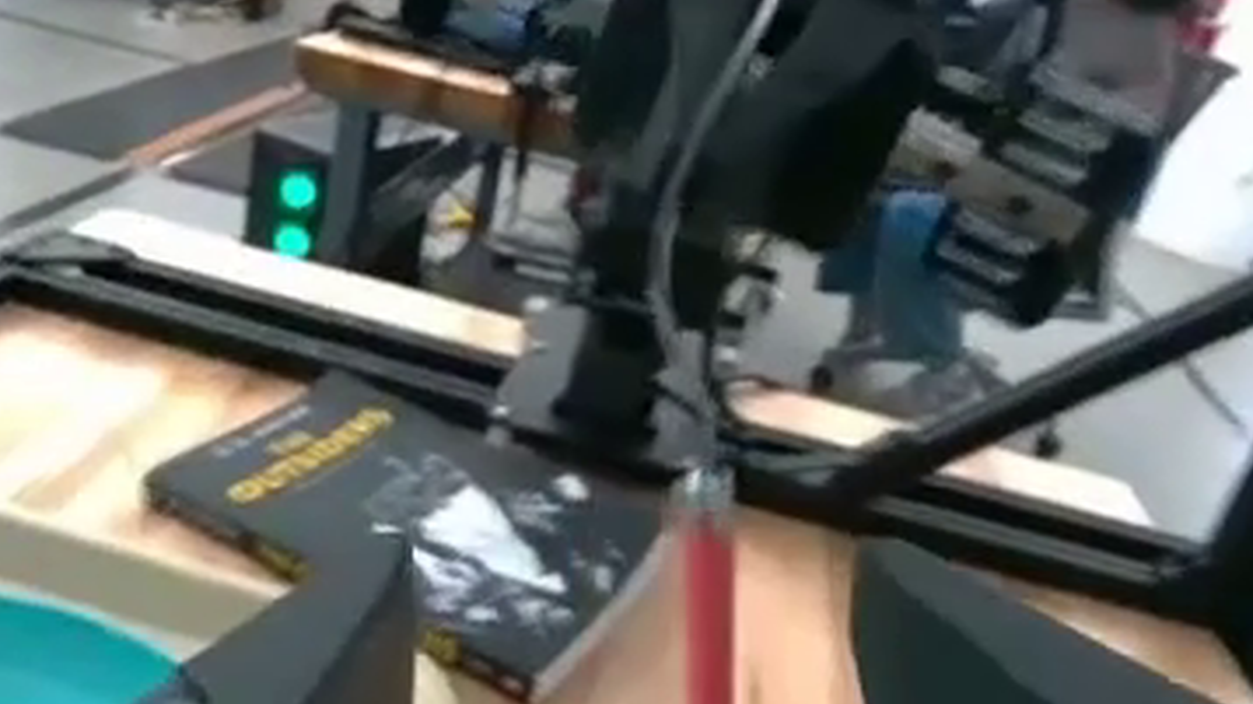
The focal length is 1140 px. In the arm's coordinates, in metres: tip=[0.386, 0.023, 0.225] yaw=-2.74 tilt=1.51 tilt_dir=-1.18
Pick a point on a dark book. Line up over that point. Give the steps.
Dark book: at (453, 548)
Where the gripper would land: below the image
Offset right in the image: about -0.018 m
Offset up in the image: about 0.355 m
Image right, in the arm's axes = (cos(yaw), sin(yaw)) = (cos(-2.74), sin(-2.74)) = (-0.920, -0.391)
Image up, in the arm's axes = (-sin(yaw), cos(yaw)) = (0.391, -0.920)
Move = offset right * image right + offset up * image up = -0.018 * (-0.920, -0.391) + 0.355 * (0.391, -0.920) = (0.155, -0.320) m
Target = tip + move = (0.386, 0.023) + (0.155, -0.320) = (0.541, -0.297) m
Length of the move = sqrt(0.155^2 + (-0.320)^2) = 0.356 m
Lined up to begin with (within 0.02 m)? 0.356 >= 0.02, so no
